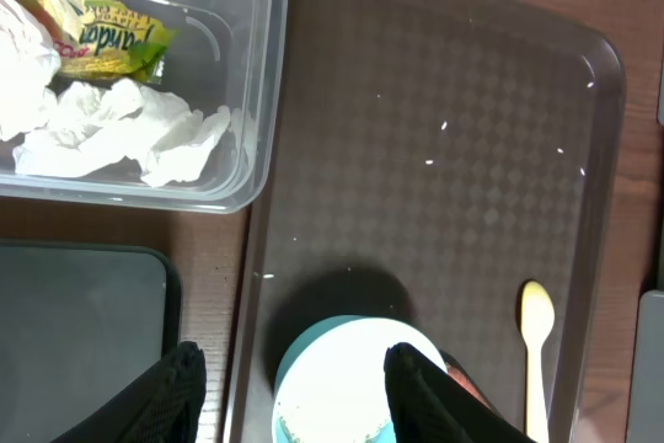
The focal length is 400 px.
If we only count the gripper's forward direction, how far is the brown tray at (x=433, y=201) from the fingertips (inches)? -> roughly 8.3 inches
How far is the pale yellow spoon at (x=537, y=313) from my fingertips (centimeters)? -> roughly 31.4 centimeters
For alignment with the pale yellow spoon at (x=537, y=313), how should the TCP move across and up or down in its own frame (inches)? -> right 8.0 inches, then down 5.5 inches
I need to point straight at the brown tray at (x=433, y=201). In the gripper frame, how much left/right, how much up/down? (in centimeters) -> right 10.7 centimeters, then down 4.7 centimeters
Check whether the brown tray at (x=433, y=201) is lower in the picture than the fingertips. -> no
